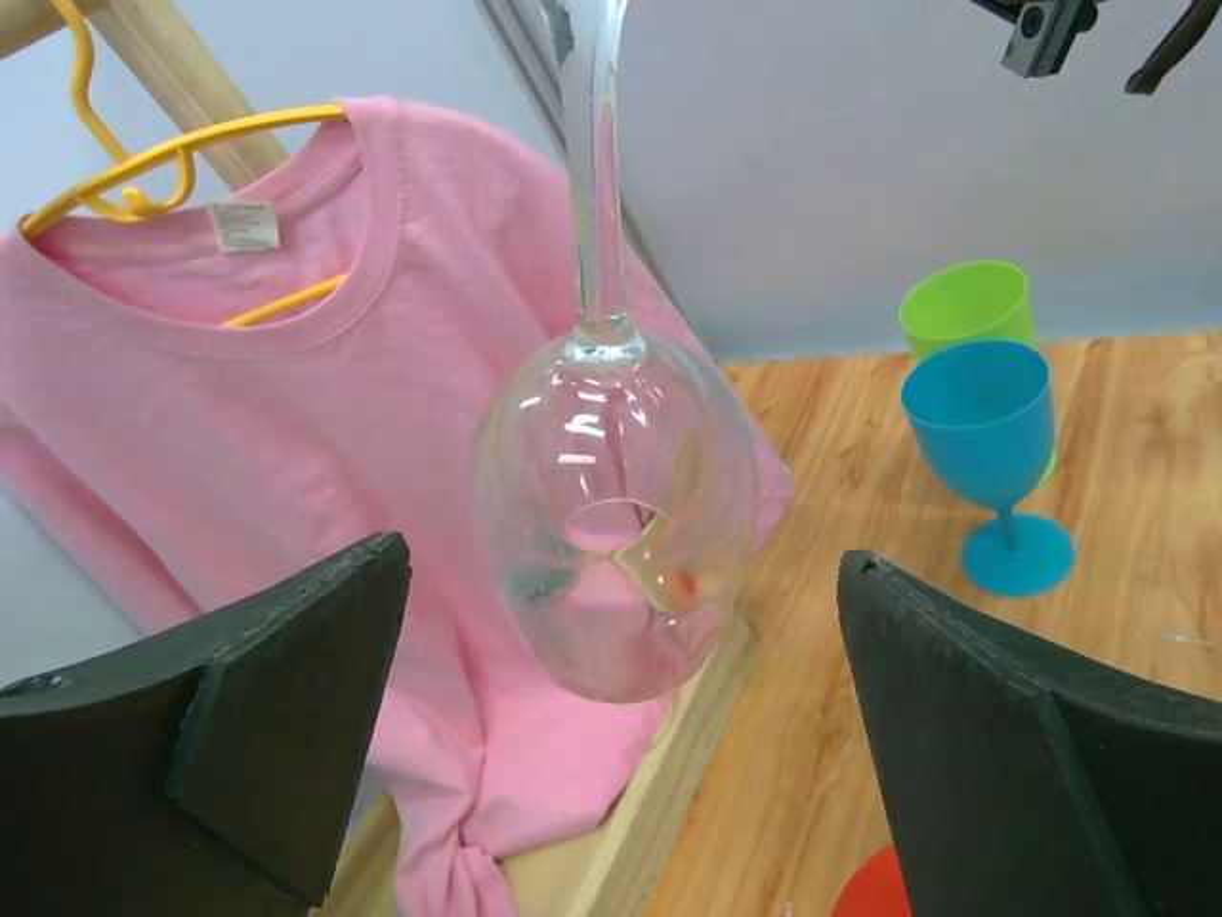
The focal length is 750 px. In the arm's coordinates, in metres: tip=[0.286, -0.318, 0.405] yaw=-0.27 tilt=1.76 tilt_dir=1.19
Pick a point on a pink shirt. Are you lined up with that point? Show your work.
Pink shirt: at (197, 457)
Spot straight below the gripper: (638, 582)
Gap right in the image ≈ -0.306 m
Gap up in the image ≈ 0.242 m
Image right, in the arm's axes = (cos(yaw), sin(yaw)) = (cos(-0.27), sin(-0.27)) = (0.964, -0.267)
Image up, in the arm's axes = (-sin(yaw), cos(yaw)) = (0.267, 0.964)
Move = gap right * image right + gap up * image up = -0.306 * (0.964, -0.267) + 0.242 * (0.267, 0.964) = (-0.230, 0.315) m
Target = tip + move = (0.286, -0.318) + (-0.230, 0.315) = (0.056, -0.003) m
Length of the move = sqrt((-0.230)^2 + 0.315^2) = 0.390 m
Lined up (within 0.02 m)? 0.390 >= 0.02, so no
